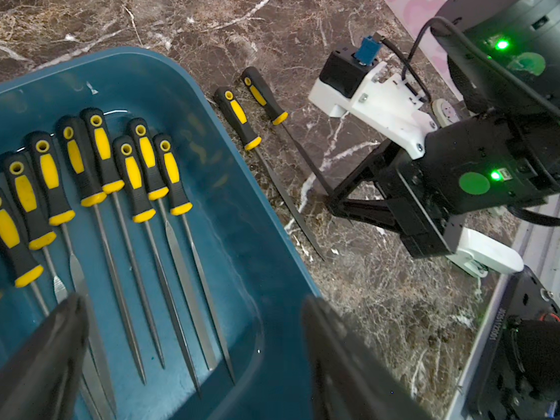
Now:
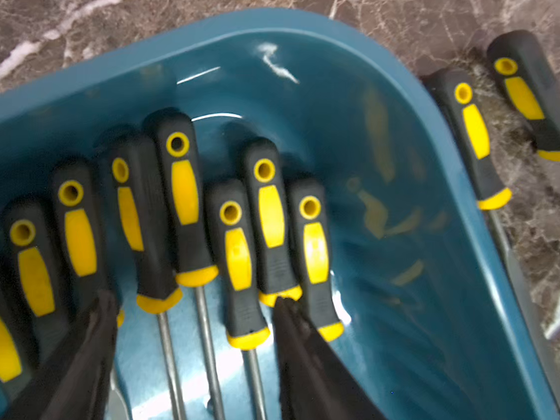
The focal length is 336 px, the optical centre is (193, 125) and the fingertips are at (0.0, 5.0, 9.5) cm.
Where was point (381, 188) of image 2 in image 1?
[200, 140]
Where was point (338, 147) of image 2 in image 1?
[175, 119]
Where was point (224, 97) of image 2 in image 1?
[118, 101]
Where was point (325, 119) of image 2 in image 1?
[166, 105]
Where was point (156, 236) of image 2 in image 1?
[90, 165]
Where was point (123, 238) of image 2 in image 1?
[71, 168]
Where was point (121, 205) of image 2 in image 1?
[70, 150]
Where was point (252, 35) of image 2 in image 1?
[122, 56]
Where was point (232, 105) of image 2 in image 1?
[123, 105]
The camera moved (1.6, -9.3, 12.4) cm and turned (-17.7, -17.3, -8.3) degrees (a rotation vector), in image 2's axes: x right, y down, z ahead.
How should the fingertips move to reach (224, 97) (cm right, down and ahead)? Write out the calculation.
In image 1: (118, 101)
Lens distortion: small
Corrected for the turn = (118, 101) rotated by (17.7, 17.3, 8.3) degrees = (232, -12)
Parallax in y = -12 − 97 = -109 px
Pixels from centre = -12 − 125 = -137 px
Depth = (focal length × move down − pixels from centre × move ahead) ÷ parallax = (336 × (-9.3) − (-137) × 12.4) ÷ (-109) = (-3124.8 − (-1698.8)) ÷ (-109) = -1426 ÷ (-109) = 13.1 cm
Right of the camera = (x − centre x) × depth ÷ focal length = (224 − 193) × 13.1 ÷ 336 = 1.2 cm
Down from the camera = (y − centre y) × depth ÷ focal length = (97 − 125) × 13.1 ÷ 336 = -1.1 cm
Offset = (right, down, depth) − fingertips = (1.2, -1.1, 13.1) − (0.0, 5.0, 9.5) = (1.2, -6.1, 3.6) cm
Between the fingers? no
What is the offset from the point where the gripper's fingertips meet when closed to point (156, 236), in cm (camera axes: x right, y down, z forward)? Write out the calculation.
In image 1: (90, 165)
Lens distortion: small
Corrected for the turn = (90, 165) rotated by (17.7, 17.3, 8.3) degrees = (197, 53)
Parallax in y = 53 − 236 = -183 px
Pixels from centre = 53 − 125 = -72 px
Depth = (focal length × move down − pixels from centre × move ahead) ÷ parallax = (336 × (-9.3) − (-72) × 12.4) ÷ (-183) = (-3124.8 − (-892.8)) ÷ (-183) = -2232 ÷ (-183) = 12.2 cm
Right of the camera ≈ -1.3 cm
Down from the camera ≈ 3.8 cm
Offset = (right, down, depth) − fingertips = (-1.3, 3.8, 12.2) − (0.0, 5.0, 9.5) = (-1.3, -1.2, 2.7) cm
Between the fingers? no
